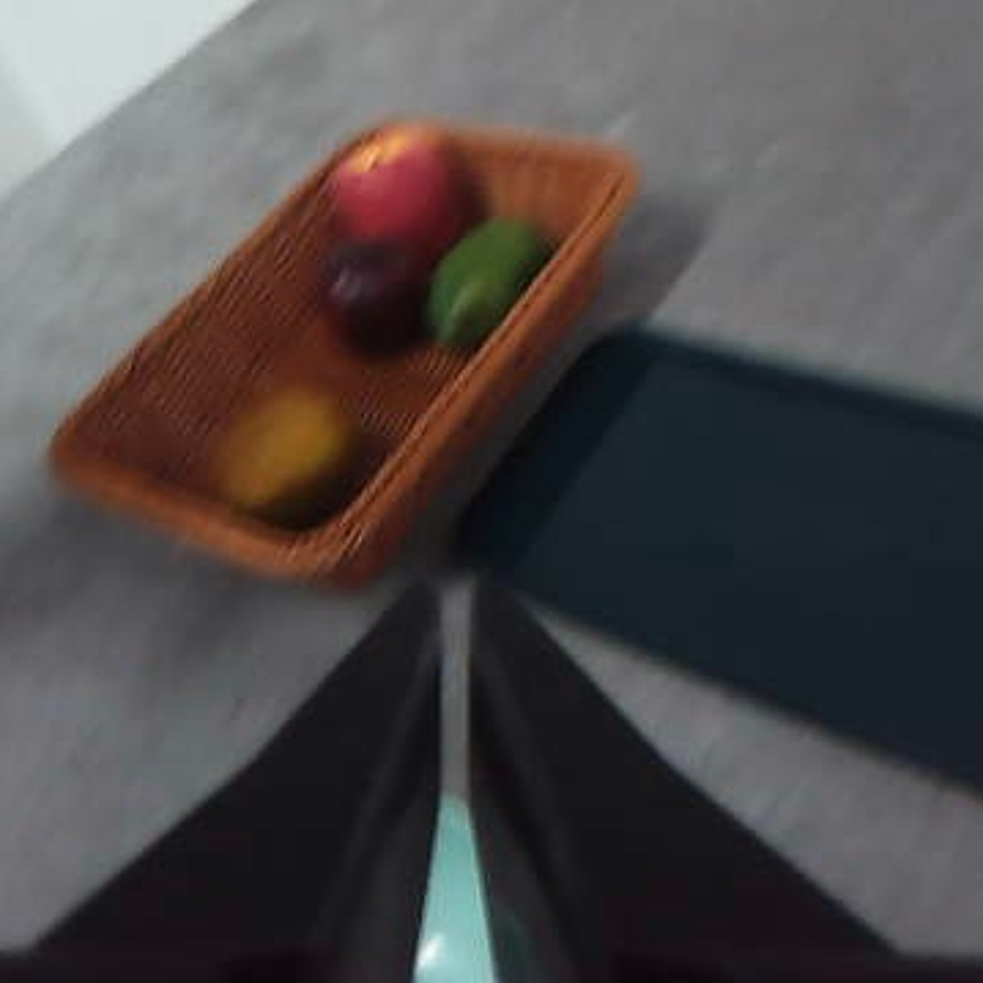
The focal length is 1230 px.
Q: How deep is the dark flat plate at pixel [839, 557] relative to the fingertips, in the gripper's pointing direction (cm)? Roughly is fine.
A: 32 cm forward.
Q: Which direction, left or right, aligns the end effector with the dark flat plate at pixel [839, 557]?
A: Right, I think.
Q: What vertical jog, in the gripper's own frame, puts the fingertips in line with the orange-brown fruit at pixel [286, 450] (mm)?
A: Shift 179 mm down.
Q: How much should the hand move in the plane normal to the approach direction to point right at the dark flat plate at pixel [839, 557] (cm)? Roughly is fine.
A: Move the gripper 15 cm right and 19 cm down.
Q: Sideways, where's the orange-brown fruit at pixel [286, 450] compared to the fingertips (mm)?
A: Around 73 mm left.
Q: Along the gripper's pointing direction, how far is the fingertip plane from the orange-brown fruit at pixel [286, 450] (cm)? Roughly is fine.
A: 39 cm along the approach axis.
